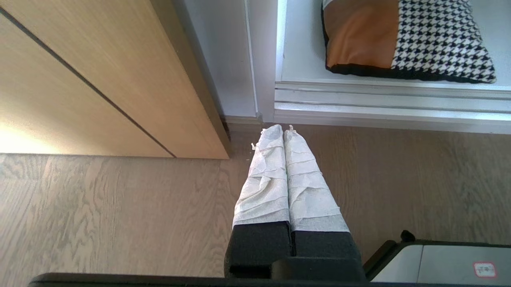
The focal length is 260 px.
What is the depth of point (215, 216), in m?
0.704
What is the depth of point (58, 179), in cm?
74.6
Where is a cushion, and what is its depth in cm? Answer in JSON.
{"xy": [401, 39], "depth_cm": 65.0}
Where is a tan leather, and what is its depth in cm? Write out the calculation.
Location: (361, 20)
Edge pixels: (327, 34), (397, 34)
Apparent span = 397 − 327 = 70 px
True span ≈ 17.2 cm
Depth = focal length × true span ÷ apparent span = 260 × 17.2 ÷ 70 = 63.9 cm
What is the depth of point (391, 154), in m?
0.758
